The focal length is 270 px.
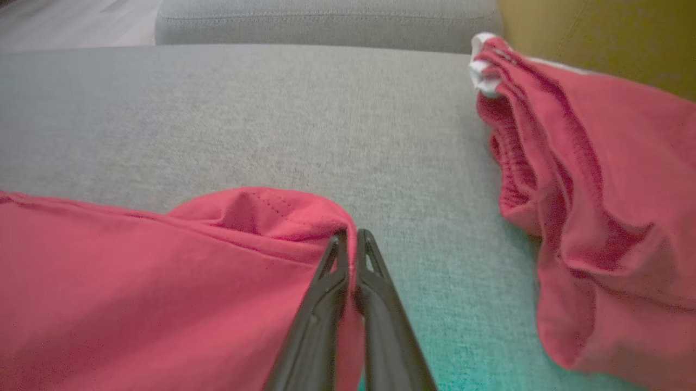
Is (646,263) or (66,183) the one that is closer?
(646,263)

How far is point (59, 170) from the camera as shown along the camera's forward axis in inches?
5.41

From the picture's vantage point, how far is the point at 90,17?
118.7 cm

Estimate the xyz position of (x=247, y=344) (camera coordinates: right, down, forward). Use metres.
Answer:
(-0.033, 0.042, 0.087)

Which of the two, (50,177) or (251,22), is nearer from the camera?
(50,177)

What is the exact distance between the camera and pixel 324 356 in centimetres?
5.9

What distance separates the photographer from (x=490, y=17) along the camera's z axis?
375 millimetres

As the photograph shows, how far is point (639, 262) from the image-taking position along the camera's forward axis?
0.070 m

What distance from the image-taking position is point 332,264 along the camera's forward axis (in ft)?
0.291

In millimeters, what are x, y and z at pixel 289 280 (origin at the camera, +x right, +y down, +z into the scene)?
(-22, 24, 100)

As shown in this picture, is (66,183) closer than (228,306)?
No

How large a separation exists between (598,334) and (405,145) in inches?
4.54

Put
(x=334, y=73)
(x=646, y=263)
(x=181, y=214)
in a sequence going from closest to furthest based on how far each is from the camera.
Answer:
(x=646, y=263) → (x=181, y=214) → (x=334, y=73)

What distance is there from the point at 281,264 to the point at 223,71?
0.574 ft

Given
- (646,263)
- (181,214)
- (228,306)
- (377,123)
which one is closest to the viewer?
(646,263)

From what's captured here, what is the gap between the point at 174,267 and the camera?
0.099 metres

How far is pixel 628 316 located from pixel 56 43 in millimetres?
1822

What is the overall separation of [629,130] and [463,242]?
0.247 feet

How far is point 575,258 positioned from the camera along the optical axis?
86mm

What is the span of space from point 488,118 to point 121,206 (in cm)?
18.9

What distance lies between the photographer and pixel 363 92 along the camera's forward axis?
184mm

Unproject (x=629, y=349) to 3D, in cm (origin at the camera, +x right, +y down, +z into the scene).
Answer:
(8.8, 4.2, 7.9)

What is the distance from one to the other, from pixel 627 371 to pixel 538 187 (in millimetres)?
69
